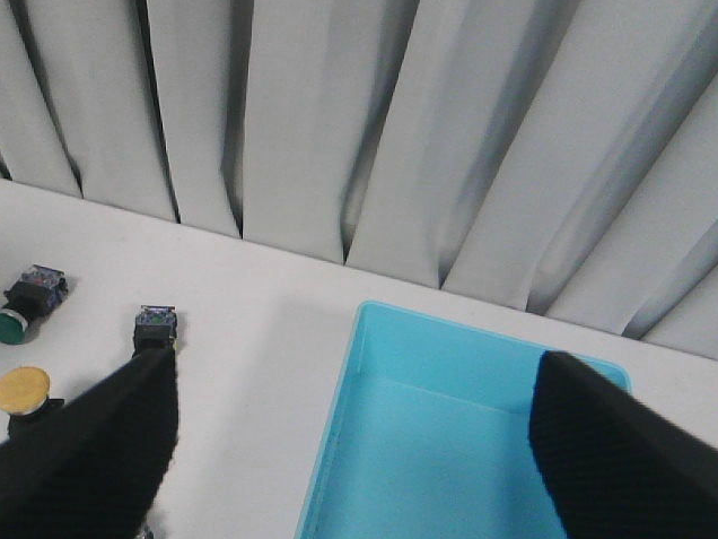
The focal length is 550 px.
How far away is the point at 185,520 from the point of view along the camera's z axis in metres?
0.447

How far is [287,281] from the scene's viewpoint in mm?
634

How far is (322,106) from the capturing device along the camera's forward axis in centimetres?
48.3

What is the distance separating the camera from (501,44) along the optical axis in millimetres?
424

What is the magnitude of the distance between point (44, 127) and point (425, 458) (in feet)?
1.699

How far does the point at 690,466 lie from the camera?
2.91 inches

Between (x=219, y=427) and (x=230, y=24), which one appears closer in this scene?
(x=230, y=24)

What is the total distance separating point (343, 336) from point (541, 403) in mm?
485

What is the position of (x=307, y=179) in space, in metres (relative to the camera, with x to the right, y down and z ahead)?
(-0.052, -0.092, 0.558)

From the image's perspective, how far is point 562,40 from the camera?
17.00 inches

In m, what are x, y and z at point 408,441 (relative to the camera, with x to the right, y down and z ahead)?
(0.045, 0.158, 0.515)

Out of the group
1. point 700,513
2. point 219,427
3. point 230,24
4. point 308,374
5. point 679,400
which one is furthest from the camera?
point 679,400

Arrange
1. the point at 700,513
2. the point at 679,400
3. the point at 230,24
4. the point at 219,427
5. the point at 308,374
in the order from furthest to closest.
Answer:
1. the point at 679,400
2. the point at 308,374
3. the point at 219,427
4. the point at 230,24
5. the point at 700,513

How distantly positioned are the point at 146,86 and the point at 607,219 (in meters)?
0.463

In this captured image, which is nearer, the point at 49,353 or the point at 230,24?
the point at 230,24

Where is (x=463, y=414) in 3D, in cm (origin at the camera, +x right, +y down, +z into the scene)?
(10.2, 14.1, 54.3)

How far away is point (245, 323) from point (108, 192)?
0.241 m

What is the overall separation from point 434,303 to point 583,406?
55.0 centimetres

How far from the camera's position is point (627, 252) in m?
0.534

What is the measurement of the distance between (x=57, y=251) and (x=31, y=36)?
221 millimetres

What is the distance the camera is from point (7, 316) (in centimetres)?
51.1

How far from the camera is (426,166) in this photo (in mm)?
516

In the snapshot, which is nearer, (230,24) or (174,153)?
(230,24)
